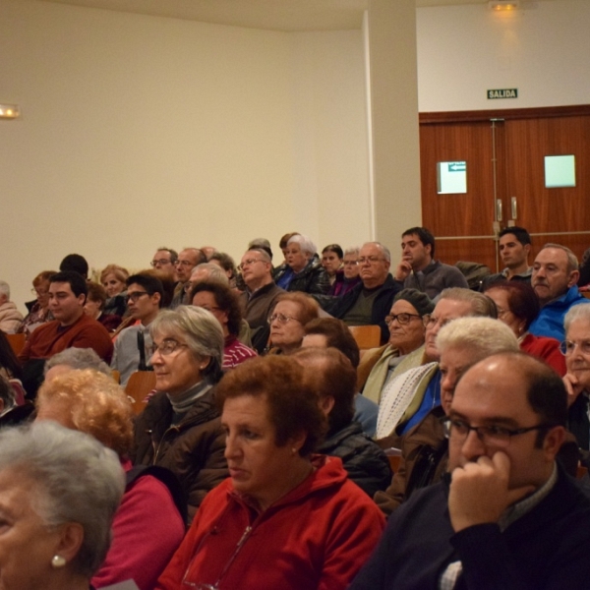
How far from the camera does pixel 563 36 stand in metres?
10.4

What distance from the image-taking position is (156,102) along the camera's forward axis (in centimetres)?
1071

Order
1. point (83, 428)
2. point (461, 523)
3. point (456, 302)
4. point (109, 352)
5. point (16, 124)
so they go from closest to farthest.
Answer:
1. point (461, 523)
2. point (83, 428)
3. point (456, 302)
4. point (109, 352)
5. point (16, 124)

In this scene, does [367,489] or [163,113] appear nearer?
[367,489]

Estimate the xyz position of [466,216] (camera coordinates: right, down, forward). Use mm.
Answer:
(2020, -921, 10844)

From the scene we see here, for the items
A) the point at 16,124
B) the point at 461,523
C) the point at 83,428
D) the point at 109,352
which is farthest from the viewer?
the point at 16,124

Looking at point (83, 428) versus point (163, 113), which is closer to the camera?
point (83, 428)

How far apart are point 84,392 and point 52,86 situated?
8181mm

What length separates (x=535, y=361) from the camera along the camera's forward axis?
1829mm

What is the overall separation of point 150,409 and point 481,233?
318 inches

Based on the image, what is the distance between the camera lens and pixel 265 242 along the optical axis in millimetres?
9578

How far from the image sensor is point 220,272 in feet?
20.3

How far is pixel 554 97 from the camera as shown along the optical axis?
34.6ft

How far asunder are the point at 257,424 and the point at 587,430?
146cm

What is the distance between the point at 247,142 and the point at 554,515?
9.83 metres

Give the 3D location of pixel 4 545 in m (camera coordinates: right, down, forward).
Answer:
(-0.53, 0.45, 1.67)

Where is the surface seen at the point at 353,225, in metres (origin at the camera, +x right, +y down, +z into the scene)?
(0.72, -0.85, 11.31)

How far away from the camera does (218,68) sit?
11.0m

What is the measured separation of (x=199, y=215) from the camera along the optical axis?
11.0m

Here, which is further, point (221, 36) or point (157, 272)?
point (221, 36)

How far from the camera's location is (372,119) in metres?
8.17

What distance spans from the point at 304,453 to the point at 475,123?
8992 mm

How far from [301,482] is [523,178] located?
919 centimetres
